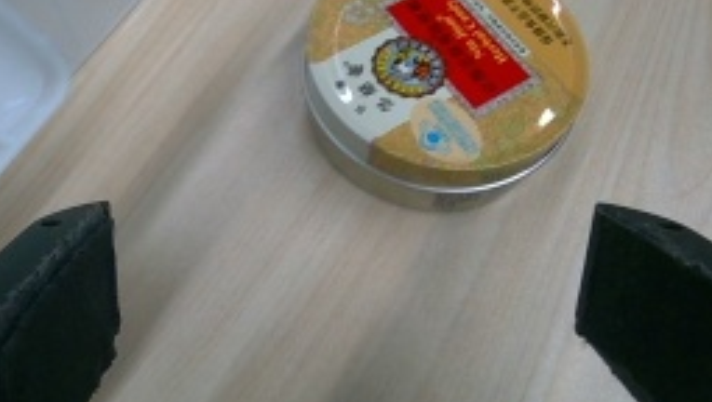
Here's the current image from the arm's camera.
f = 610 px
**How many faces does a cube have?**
Six faces

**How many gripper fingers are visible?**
Two gripper fingers are visible.

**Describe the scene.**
A round, gold-coloured tin with a red label sits on a light wood-grain surface. Two dark gripper fingers reach in from the left and right edges. Part of a whitish object shows in the upper left corner.

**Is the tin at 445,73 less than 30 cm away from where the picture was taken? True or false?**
true

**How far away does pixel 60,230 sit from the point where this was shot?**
8.1 cm

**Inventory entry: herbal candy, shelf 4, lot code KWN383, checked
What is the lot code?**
KWN383

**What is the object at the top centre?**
A round metal tin

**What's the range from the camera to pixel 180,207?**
15.4 cm

